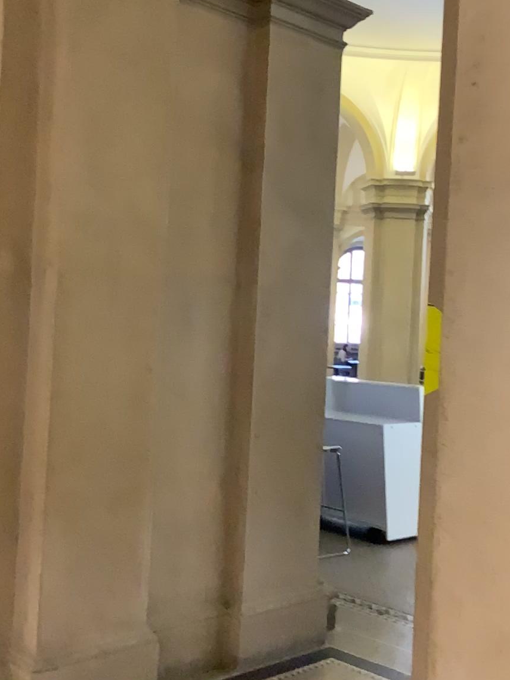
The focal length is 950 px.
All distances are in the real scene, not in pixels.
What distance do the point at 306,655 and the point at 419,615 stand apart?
251 centimetres

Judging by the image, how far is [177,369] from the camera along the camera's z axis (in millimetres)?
4240

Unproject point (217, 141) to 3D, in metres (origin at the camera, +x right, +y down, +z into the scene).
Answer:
(-0.17, -0.92, 4.39)

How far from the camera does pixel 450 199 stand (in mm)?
2200

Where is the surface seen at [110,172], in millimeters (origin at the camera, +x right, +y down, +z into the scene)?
(-576, -667, 3796)

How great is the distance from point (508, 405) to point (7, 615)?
8.24 ft

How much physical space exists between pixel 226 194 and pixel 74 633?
6.66 feet

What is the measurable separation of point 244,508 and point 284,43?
2.22 m

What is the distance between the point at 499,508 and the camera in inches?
81.3

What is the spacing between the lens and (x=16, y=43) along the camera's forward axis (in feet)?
12.2

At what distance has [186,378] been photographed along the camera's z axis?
4.29 metres

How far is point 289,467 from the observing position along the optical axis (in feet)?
15.2

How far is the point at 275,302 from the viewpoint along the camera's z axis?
4.55 metres

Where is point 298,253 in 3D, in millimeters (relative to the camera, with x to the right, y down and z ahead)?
(210, -420, 4599)

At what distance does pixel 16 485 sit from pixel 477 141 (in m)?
2.46

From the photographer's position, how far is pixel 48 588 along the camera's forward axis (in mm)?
3793

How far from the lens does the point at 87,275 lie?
3.78 metres
